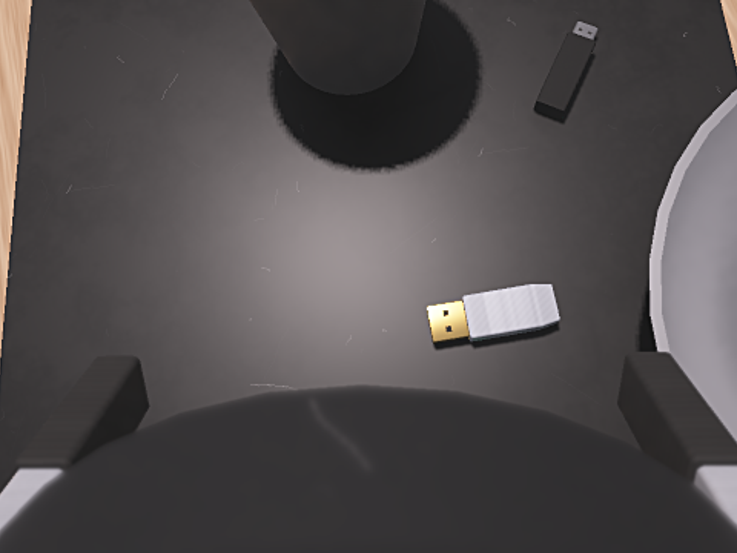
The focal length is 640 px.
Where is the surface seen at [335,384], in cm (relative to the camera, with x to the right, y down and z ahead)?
(-1.1, 3.6, 20.9)

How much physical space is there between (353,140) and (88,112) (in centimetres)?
10.2

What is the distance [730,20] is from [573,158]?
81 millimetres

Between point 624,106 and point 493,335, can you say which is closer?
point 493,335

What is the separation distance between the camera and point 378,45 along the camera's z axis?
0.204 meters

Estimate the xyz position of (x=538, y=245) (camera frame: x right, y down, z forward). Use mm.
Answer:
(58, -11, 216)

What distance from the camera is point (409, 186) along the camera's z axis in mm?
225

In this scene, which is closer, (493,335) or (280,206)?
(493,335)

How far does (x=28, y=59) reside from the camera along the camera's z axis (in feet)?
0.825

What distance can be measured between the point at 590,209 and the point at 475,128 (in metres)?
0.050

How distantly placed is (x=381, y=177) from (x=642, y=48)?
0.108m

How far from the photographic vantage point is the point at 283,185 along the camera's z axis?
0.752 feet

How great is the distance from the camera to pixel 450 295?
0.701 feet

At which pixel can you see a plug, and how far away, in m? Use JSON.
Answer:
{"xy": [493, 314], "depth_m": 0.203}

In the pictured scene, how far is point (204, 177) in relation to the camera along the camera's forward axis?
232 millimetres

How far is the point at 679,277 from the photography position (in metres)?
0.185

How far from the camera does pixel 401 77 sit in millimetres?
237
